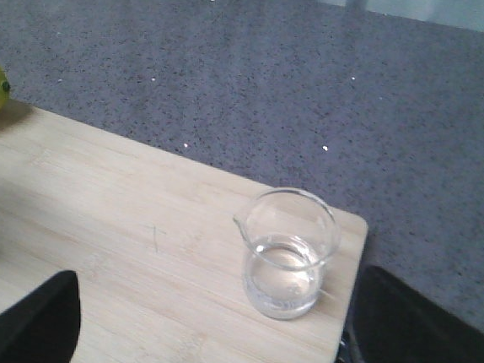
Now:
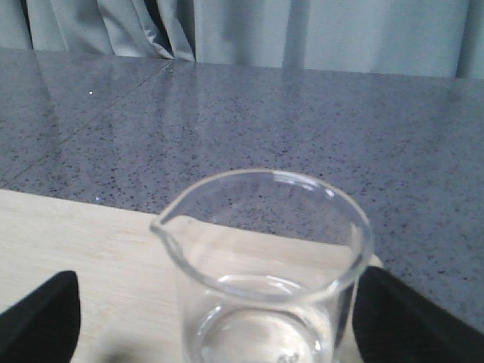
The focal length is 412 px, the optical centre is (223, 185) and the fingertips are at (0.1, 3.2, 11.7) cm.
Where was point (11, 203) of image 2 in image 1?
[134, 151]
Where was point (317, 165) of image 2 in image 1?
[349, 131]
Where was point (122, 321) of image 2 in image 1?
[208, 244]
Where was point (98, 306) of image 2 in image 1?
[194, 233]
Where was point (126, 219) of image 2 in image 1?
[208, 174]
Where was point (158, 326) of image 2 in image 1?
[228, 250]
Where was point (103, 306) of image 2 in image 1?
[197, 233]
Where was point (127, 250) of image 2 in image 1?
[209, 197]
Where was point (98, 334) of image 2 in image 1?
[195, 250]
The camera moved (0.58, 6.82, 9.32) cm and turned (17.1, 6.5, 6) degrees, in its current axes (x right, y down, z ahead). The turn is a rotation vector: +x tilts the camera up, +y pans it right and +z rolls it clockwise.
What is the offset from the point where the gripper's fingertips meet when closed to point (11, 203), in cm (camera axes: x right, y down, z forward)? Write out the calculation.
Same point in image 1: (134, 151)
Lens distortion: small
Corrected for the turn = (134, 151) rotated by (-17.1, -6.5, -6) degrees = (84, 289)
Shift in y = 289 - 203 = 86 px
Pixels from centre = 289 - 185 = 104 px
Depth = (focal length × move down - pixels from centre × move ahead) / shift = (412 × 6.82 - 104 × 9.32) / 86 = (2809.84 - 969.28) / 86 = 1840.56 / 86 = 21.4 cm
Right of the camera = (x - centre x) × depth / focal length = (11 - 223) × 21.4 / 412 = -11.0 cm
Down from the camera = (y - centre y) × depth / focal length = (203 - 185) × 21.4 / 412 = 0.9 cm
From the fingertips = (right, down, depth) - fingertips = (-11.0, 0.9, 21.4) - (0.1, 3.2, 11.7) = (-11.1, -2.3, 9.7) cm
Between the fingers? no
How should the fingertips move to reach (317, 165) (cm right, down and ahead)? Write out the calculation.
Same point in image 1: (349, 131)
Lens distortion: small
Corrected for the turn = (349, 131) rotated by (-17.1, -6.5, -6) degrees = (300, 244)
Shift in y = 244 - 165 = 79 px
Pixels from centre = 244 - 185 = 59 px
Depth = (focal length × move down - pixels from centre × move ahead) / shift = (412 × 6.82 - 59 × 9.32) / 79 = (2809.84 - 549.88) / 79 = 2259.96 / 79 = 28.6 cm
Right of the camera = (x - centre x) × depth / focal length = (317 - 223) × 28.6 / 412 = 6.5 cm
Down from the camera = (y - centre y) × depth / focal length = (165 - 185) × 28.6 / 412 = -1.4 cm
From the fingertips = (right, down, depth) - fingertips = (6.5, -1.4, 28.6) - (0.1, 3.2, 11.7) = (6.4, -4.6, 16.9) cm
Between the fingers? no
